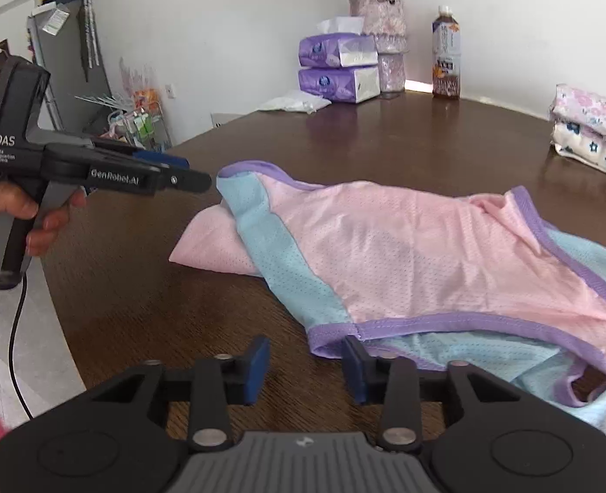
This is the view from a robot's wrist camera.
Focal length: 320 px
Range to point 373,346? Measure in cm. Return JSON.
Answer:
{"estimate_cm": 17.1}
Range to point 442,106? Measure in cm. Return JSON.
Answer:
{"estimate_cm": 54.7}
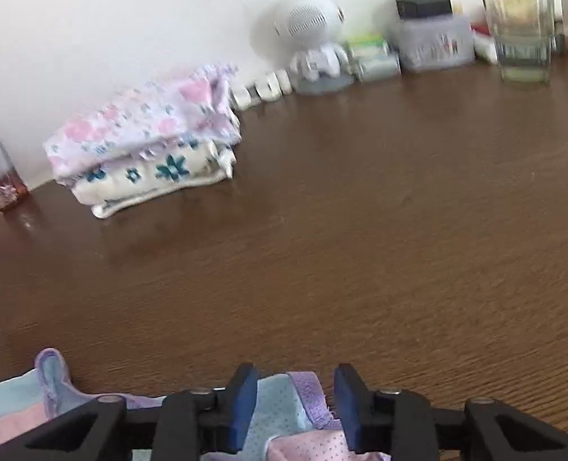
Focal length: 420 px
Range to point 451,436? Measure in cm. Return JSON.
Answer:
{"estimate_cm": 8.0}
Range to point 272,428? Measure in cm. Return JSON.
Answer:
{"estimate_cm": 15.5}
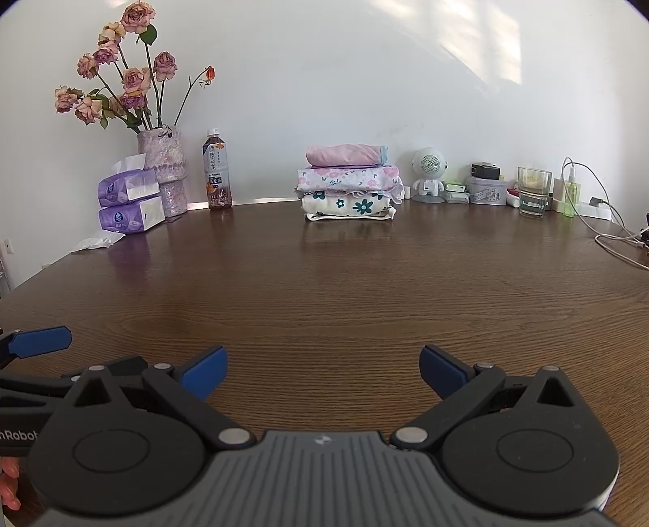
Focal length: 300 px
Range to point 195,212? Measure in cm. Return JSON.
Answer:
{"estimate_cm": 73.5}
Range to point 402,323? Measure in cm. Return JSON.
Answer:
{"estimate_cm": 23.8}
